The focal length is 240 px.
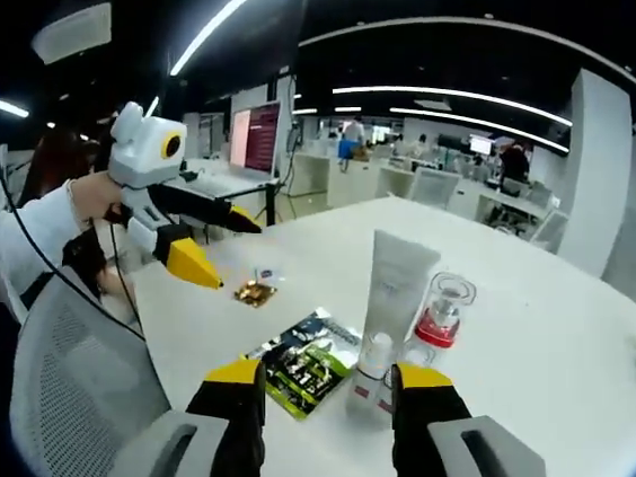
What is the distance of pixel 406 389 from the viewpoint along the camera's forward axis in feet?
0.240

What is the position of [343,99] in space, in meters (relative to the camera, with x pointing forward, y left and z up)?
(4.888, -0.556, 3.247)

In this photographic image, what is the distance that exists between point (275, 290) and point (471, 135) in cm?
533.4

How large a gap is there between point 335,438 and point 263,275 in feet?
1.111

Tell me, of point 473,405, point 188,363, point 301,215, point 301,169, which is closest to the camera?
point 473,405

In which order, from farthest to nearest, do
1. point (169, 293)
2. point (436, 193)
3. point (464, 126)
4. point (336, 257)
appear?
point (464, 126)
point (436, 193)
point (336, 257)
point (169, 293)

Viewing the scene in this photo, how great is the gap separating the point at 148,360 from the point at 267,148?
2.070 feet

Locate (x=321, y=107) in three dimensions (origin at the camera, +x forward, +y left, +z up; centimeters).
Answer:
(493.5, -6.5, 302.6)

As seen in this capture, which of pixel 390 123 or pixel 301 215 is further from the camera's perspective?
pixel 390 123

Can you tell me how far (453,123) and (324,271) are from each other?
5533mm

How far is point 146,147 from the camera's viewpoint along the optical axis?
161 mm

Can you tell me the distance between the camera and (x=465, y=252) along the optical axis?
0.616m

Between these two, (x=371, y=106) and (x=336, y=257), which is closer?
(x=336, y=257)

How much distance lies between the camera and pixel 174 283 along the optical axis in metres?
0.425

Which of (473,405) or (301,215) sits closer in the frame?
(473,405)

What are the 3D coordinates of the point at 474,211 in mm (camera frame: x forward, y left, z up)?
(1974, -1519, 289)

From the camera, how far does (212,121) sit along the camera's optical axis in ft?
13.579

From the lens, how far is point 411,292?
0.614ft

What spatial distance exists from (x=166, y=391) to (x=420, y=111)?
5967 millimetres

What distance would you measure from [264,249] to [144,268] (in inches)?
12.27

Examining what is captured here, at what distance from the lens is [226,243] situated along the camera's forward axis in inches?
23.88

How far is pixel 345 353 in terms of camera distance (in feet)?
0.961

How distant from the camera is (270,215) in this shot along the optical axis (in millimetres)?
917
